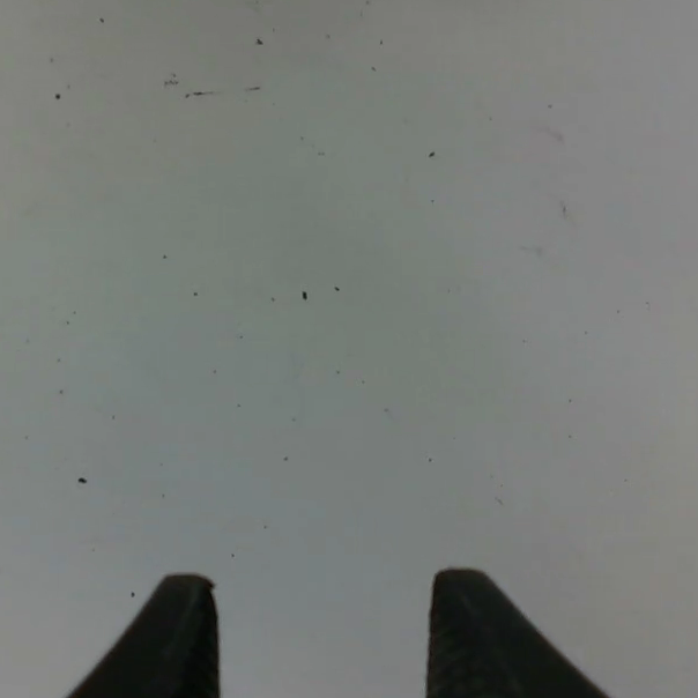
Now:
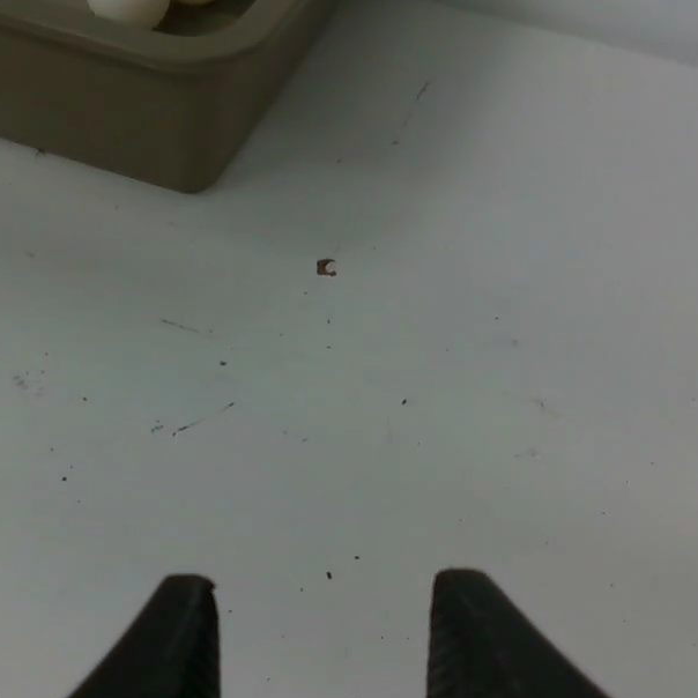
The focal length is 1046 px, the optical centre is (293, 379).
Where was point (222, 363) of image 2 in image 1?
[260, 39]
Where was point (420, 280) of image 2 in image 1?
[488, 34]
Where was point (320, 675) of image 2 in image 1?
[268, 384]
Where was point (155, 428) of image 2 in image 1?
[171, 79]
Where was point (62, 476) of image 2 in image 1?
[58, 92]
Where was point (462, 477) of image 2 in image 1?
[466, 248]
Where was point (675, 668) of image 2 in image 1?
[603, 494]
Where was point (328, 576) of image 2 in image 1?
[305, 294]
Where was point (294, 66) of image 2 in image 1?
out of view
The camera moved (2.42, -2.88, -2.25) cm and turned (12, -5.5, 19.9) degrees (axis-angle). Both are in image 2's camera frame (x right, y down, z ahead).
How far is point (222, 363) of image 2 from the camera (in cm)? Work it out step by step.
In image 1: (260, 39)
Lens distortion: small
With the camera's turn undone = (260, 39) rotated by (-12, 5.5, -19.9) degrees = (286, 278)
Disparity in y = 278 - 363 = -85 px
Pixels from centre = 278 - 379 = -101 px
Depth = (focal length * move down - pixels from centre * move ahead) / disparity = (1046 * (-2.88) - (-101) * (-2.25)) / (-85) = (-3012.48 - 227.25) / (-85) = -3239.73 / (-85) = 38.1 cm
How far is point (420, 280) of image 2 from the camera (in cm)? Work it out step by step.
In image 1: (488, 34)
Lens distortion: small
With the camera's turn undone = (488, 34) rotated by (-12, 5.5, -19.9) degrees = (491, 196)
Disparity in y = 196 - 280 = -84 px
Pixels from centre = 196 - 379 = -183 px
Depth = (focal length * move down - pixels from centre * move ahead) / disparity = (1046 * (-2.88) - (-183) * (-2.25)) / (-84) = (-3012.48 - 411.75) / (-84) = -3424.23 / (-84) = 40.8 cm
